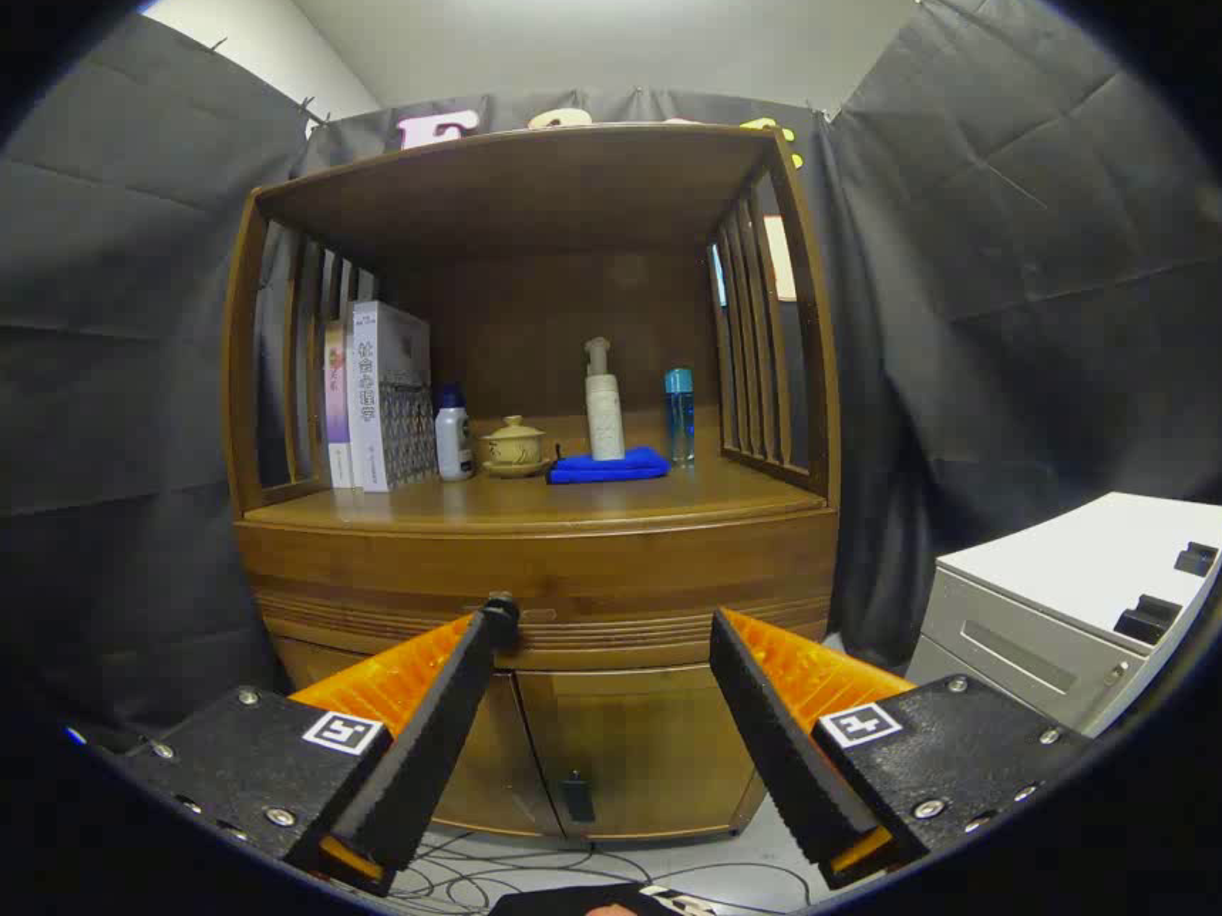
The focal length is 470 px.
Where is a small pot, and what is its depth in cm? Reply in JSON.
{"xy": [514, 444], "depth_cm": 55.7}
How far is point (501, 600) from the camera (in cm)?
32.2
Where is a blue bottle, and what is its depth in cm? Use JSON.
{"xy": [677, 380], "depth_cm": 58.2}
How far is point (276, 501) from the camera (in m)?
0.401
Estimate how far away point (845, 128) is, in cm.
106.4
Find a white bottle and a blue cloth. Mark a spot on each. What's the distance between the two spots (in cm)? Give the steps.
White bottle: pixel (602, 384), depth ≈ 59.7 cm
Blue cloth: pixel (646, 465), depth ≈ 51.9 cm
Offset in the image plane ≈ 12.1 cm
Depth offset = 59.7 − 51.9 = 7.8 cm
Distance = √(offset in the image plane² + depth offset²) = √(12.1² + 7.8²) = 14.4 cm
